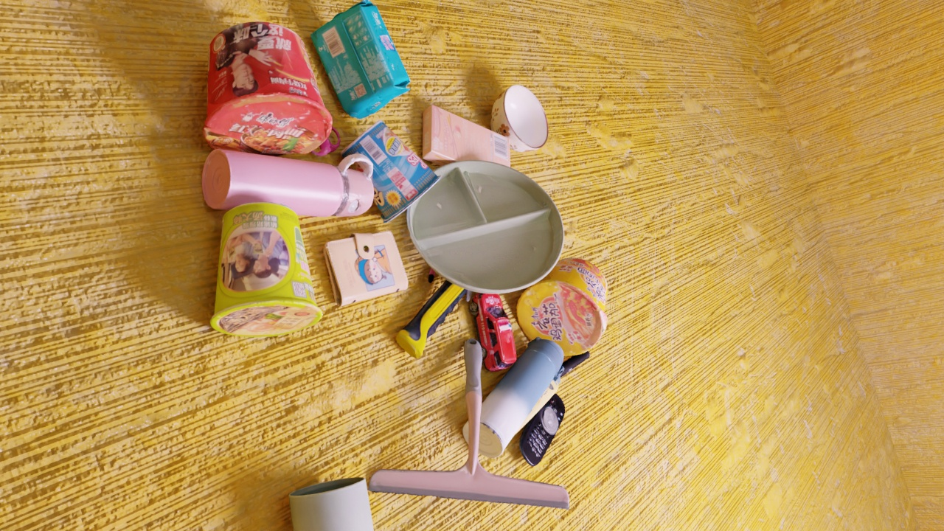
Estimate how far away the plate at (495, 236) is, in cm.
97.2
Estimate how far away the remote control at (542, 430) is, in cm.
104.3
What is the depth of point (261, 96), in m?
0.705
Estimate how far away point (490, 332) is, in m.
0.984
